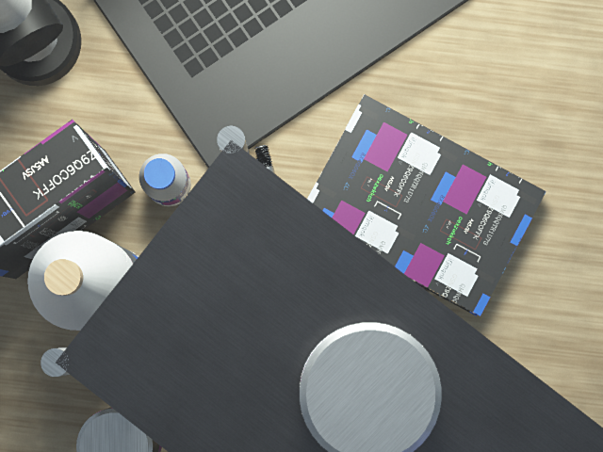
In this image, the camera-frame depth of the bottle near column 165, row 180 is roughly 1.36 m.
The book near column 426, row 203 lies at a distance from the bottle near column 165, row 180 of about 0.27 m.
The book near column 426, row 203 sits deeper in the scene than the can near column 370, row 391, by 0.61 m.
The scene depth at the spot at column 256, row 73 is 1.46 m.
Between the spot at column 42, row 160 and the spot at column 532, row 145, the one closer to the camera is the spot at column 42, row 160.
